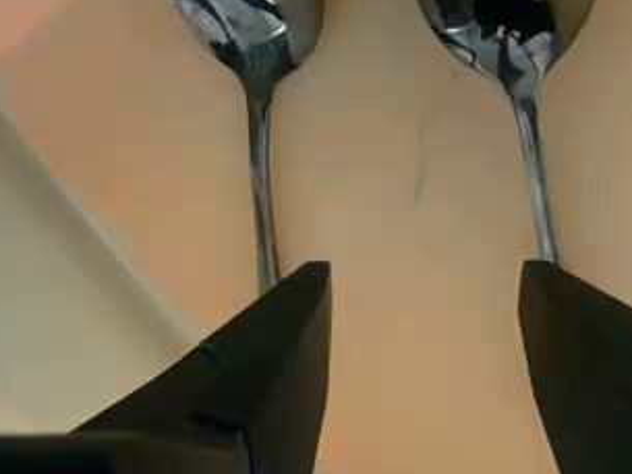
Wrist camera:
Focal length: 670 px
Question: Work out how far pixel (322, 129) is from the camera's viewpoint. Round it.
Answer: about 17cm

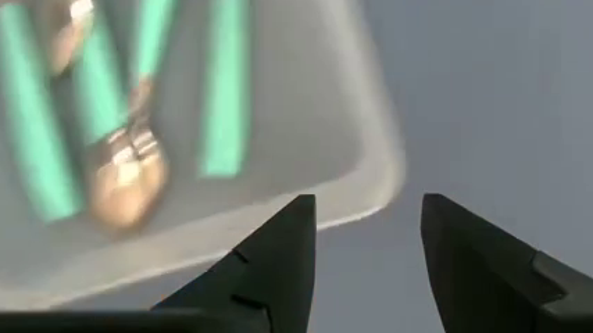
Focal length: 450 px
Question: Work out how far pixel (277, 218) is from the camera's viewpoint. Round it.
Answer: about 9cm

